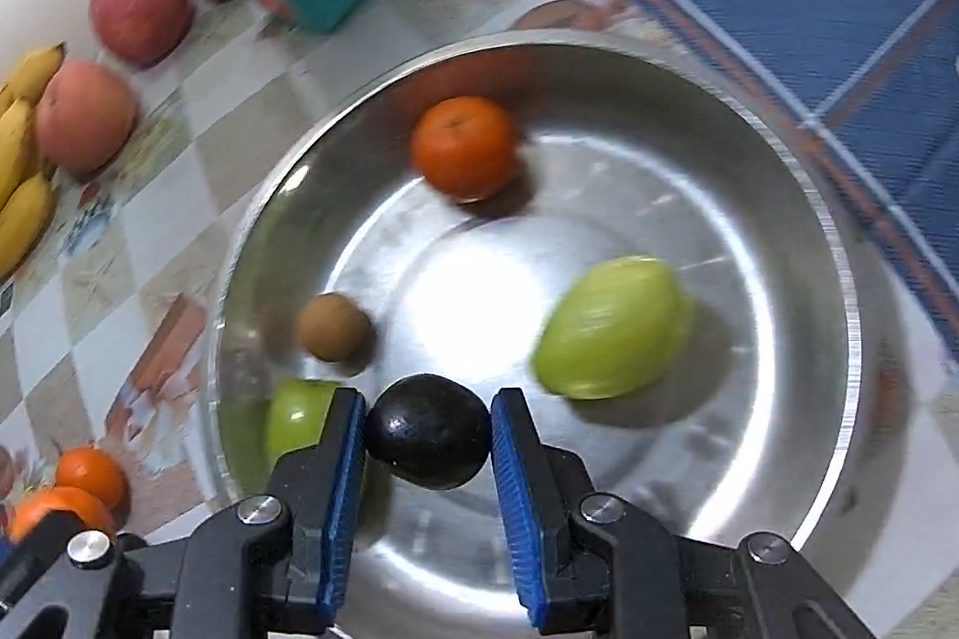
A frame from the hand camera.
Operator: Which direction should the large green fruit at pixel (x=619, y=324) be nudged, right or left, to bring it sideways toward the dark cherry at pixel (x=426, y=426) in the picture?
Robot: left
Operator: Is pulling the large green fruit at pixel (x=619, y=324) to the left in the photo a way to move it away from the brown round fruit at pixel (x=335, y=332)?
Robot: no
